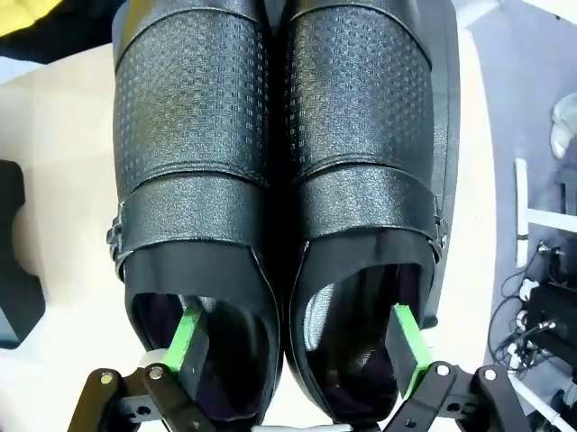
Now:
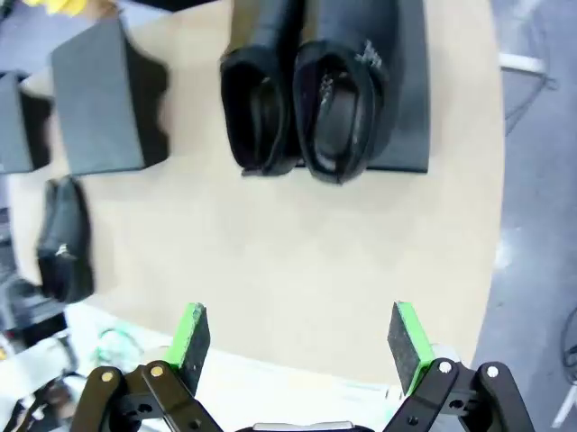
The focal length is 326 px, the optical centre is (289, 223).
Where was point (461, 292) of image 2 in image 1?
hidden
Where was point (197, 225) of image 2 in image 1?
hidden
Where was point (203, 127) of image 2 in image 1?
[82, 263]
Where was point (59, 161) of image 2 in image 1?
out of view
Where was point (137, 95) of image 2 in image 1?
out of view
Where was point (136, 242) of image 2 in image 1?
[38, 406]
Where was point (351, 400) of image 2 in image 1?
out of view
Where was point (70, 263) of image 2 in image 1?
out of view
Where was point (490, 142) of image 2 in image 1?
[482, 236]
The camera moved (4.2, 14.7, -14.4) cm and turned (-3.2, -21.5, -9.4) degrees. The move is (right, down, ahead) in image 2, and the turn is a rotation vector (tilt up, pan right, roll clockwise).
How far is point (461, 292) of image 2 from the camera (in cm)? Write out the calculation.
Same point in image 1: hidden, so can't triangulate
Depth by eye ≈ 39.7 cm
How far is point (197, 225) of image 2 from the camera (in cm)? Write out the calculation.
Same point in image 1: hidden, so can't triangulate
Depth by eye ≈ 51.2 cm
